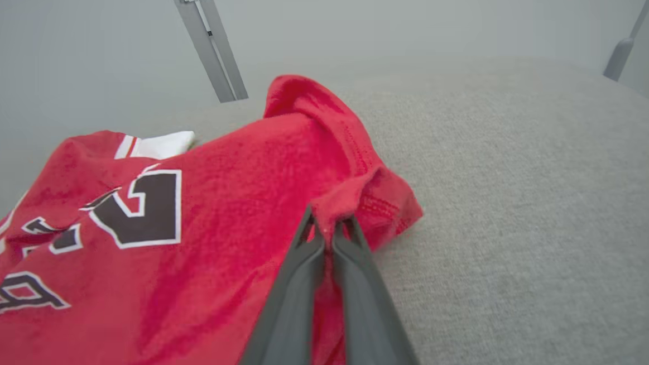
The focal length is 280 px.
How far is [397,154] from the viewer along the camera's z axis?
231 mm

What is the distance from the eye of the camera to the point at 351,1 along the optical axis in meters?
0.579

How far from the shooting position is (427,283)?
15.0 centimetres

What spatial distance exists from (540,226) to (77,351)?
266 mm

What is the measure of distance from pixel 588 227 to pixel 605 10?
30.65 inches

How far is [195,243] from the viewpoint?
0.151m

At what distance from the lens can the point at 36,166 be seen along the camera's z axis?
1.083 feet

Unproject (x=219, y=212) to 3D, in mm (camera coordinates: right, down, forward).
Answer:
(-61, 18, 159)

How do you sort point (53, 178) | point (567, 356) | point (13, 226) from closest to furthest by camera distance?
point (567, 356), point (13, 226), point (53, 178)

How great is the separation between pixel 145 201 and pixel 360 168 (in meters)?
0.127

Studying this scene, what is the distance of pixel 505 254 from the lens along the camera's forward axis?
0.155 m

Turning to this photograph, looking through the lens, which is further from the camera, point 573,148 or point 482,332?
point 573,148

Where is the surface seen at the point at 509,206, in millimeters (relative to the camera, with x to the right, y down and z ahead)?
(119, 16, 178)

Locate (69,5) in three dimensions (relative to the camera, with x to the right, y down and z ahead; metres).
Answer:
(-0.547, -0.380, 0.551)

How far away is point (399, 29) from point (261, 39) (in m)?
0.310

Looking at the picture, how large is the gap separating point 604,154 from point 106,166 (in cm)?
38.3

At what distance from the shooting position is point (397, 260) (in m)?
0.162

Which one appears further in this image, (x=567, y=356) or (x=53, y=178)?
(x=53, y=178)

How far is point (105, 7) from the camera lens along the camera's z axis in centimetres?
56.0

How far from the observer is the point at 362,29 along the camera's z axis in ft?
2.019

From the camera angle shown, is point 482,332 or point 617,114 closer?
point 482,332

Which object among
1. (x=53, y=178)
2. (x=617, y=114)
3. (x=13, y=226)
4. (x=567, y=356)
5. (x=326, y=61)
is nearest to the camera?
(x=567, y=356)

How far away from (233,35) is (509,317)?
0.688 m
